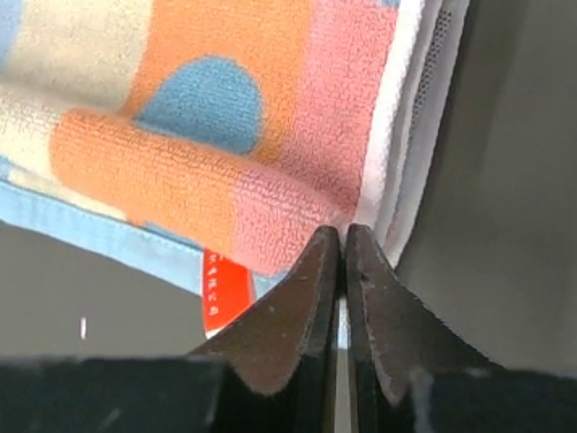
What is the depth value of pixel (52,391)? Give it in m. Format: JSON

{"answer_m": 0.035}

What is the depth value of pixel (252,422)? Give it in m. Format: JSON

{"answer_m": 0.042}

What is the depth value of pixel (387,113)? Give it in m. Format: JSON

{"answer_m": 0.158}

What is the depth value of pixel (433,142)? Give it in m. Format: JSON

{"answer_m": 0.177}

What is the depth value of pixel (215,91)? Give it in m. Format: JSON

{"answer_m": 0.193}

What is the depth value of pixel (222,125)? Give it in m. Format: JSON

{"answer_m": 0.192}

